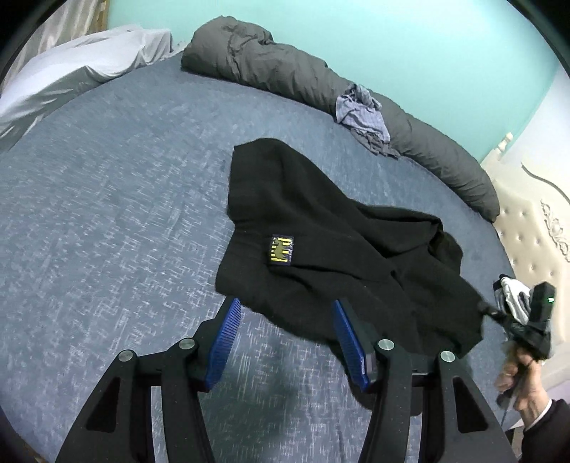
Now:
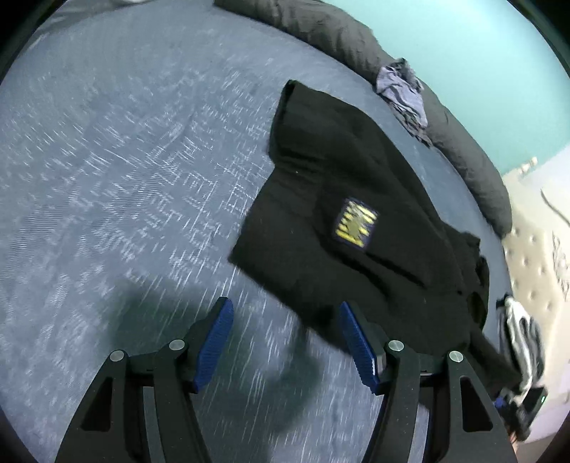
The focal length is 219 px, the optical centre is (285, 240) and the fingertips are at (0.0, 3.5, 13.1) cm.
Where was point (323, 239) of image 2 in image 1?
[268, 267]
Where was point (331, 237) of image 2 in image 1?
[270, 264]
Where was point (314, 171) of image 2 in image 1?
[253, 226]
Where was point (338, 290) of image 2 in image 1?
[289, 301]
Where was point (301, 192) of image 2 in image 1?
[251, 243]
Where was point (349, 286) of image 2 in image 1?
[295, 296]
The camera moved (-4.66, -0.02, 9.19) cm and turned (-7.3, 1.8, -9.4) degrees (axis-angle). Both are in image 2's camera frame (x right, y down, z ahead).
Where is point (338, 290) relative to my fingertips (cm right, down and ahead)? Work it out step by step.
In image 1: (289, 301)
Lens distortion: small
With the camera's turn undone = (289, 301) rotated by (7.3, -1.8, 9.4) degrees = (275, 271)
Parallax in x = 275 − 338 = -63 px
Pixels from centre = 275 − 285 = -10 px
Depth = (focal length × move right − pixels from centre × move ahead) / parallax = (219 × (-4.66) − (-10) × 9.19) / (-63) = (-1020.54 − (-91.9)) / (-63) = -928.64 / (-63) = 14.7 cm
Right of the camera = (x − centre x) × depth / focal length = (338 − 285) × 14.7 / 219 = 3.6 cm
Down from the camera = (y − centre y) × depth / focal length = (290 − 240) × 14.7 / 219 = 3.4 cm
Offset = (right, down, depth) − fingertips = (3.6, 3.4, 14.7) − (0.0, 3.5, 13.1) = (3.6, -0.1, 1.6) cm
Between the fingers? no
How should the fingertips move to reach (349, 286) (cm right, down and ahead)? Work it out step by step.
In image 1: (295, 296)
Lens distortion: small
With the camera's turn undone = (295, 296) rotated by (7.3, -1.8, 9.4) degrees = (281, 267)
Parallax in x = 281 − 349 = -68 px
Pixels from centre = 281 − 285 = -4 px
Depth = (focal length × move right − pixels from centre × move ahead) / parallax = (219 × (-4.66) − (-4) × 9.19) / (-68) = (-1020.54 − (-36.76)) / (-68) = -983.78 / (-68) = 14.5 cm
Right of the camera ≈ 4.4 cm
Down from the camera ≈ 3.2 cm
Offset = (right, down, depth) − fingertips = (4.4, 3.2, 14.5) − (0.0, 3.5, 13.1) = (4.4, -0.3, 1.4) cm
Between the fingers? maybe
